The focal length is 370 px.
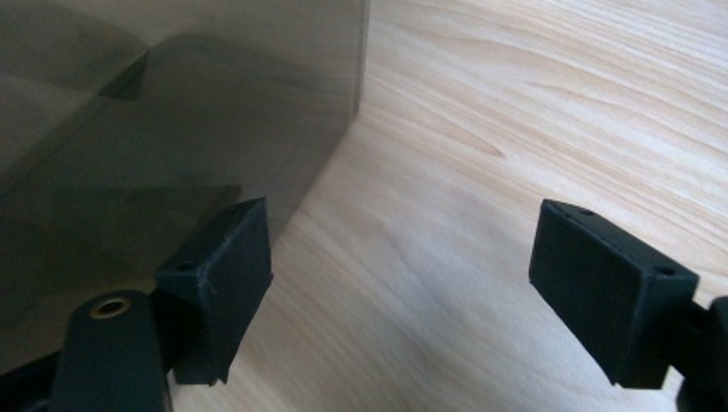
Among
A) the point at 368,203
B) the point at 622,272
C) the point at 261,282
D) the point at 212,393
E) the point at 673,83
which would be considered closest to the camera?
the point at 622,272

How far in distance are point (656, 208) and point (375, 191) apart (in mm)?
111

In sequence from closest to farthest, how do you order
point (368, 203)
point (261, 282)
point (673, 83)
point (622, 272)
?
point (622, 272) < point (261, 282) < point (368, 203) < point (673, 83)

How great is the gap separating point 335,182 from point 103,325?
10.6cm

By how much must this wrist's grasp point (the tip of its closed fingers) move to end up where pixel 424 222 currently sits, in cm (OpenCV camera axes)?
(1.5, 0.0, 3.4)

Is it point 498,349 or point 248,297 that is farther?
point 498,349

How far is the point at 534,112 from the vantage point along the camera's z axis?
171mm

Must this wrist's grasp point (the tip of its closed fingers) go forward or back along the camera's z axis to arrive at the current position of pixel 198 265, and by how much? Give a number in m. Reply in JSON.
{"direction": "back", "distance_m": 0.045}

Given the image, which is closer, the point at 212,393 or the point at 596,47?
the point at 212,393

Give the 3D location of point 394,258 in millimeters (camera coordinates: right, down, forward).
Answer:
(11, 20, 139)

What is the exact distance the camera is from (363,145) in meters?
0.165

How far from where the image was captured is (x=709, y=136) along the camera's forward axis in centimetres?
16.1

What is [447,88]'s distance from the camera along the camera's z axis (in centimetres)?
17.9

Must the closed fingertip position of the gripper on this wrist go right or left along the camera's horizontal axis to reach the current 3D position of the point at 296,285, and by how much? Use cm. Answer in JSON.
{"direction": "left", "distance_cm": 3.3}

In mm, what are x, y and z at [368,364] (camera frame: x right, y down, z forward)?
(2, 52, 122)

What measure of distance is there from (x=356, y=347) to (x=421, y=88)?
0.400 feet

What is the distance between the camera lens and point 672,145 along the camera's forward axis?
0.160 m

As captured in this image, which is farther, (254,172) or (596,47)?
(596,47)

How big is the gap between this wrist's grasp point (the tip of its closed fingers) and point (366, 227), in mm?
35

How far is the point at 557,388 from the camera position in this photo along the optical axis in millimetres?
117

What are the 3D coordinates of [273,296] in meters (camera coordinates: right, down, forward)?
(-0.032, 0.033, 0.134)

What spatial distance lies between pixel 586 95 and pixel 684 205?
2.49 inches

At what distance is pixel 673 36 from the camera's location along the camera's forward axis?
192mm

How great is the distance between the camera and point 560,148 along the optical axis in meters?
0.161

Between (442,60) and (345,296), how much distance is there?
0.128 m

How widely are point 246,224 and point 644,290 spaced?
8.0 centimetres

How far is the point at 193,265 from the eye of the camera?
0.222 feet
